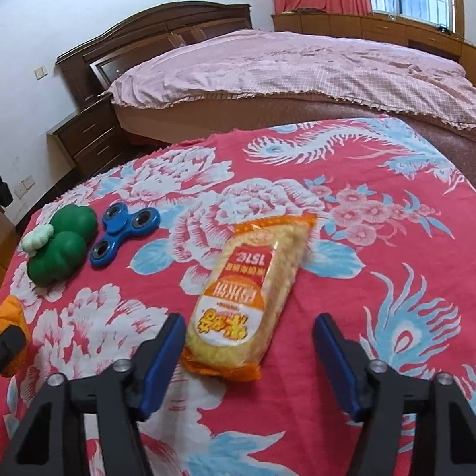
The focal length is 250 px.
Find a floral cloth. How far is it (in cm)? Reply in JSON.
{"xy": [414, 267], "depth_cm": 13.2}
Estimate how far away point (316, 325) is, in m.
0.111
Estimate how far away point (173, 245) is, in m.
0.178
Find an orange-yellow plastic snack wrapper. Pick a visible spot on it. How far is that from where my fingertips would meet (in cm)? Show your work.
Where the fingertips would meet: at (251, 323), depth ~ 12.9 cm
Orange-yellow plastic snack wrapper: at (240, 305), depth ~ 11.6 cm
Ahead = object depth - fingertip depth = 11.6 - 12.9 = -1.3 cm
Right of the fingertips ~ -0.5 cm
Down from the fingertips ~ -1.3 cm
Straight-line distance = sqrt(ahead**2 + right**2 + down**2) = sqrt((-1.3)**2 + (-0.5)**2 + (-1.3)**2) = 1.9 cm
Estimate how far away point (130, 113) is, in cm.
111.3
